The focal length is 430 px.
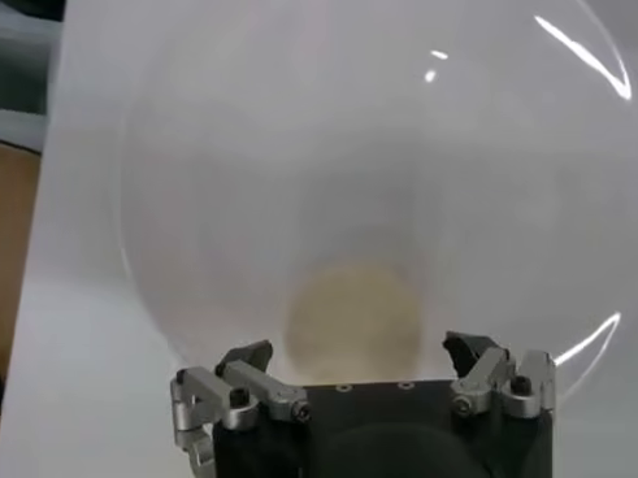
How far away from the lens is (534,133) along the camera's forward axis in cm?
26.9

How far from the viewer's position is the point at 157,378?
26.4 cm

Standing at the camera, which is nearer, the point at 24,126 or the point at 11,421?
the point at 11,421

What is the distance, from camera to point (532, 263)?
0.267 m

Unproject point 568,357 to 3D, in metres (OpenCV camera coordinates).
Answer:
(0.160, 0.076, 0.266)

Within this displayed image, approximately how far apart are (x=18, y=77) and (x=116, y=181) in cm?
71.3

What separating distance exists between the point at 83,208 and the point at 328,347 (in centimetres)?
17.1

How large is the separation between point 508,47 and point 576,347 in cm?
19.6

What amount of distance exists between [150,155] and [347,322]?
0.502 feet

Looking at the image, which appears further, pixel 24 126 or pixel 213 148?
pixel 24 126

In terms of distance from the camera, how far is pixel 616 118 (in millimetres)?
265

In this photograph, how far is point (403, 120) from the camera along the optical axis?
0.270 m

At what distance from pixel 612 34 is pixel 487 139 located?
4.64 inches

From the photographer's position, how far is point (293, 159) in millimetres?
268

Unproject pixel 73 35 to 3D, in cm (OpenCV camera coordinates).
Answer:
(-15.1, -12.5, 27.3)

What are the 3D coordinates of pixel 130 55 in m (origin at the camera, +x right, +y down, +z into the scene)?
(-0.117, -0.114, 0.273)

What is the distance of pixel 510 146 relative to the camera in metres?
0.270

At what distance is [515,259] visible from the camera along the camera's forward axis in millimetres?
268

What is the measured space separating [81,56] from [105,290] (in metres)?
0.145

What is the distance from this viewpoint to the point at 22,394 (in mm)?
262
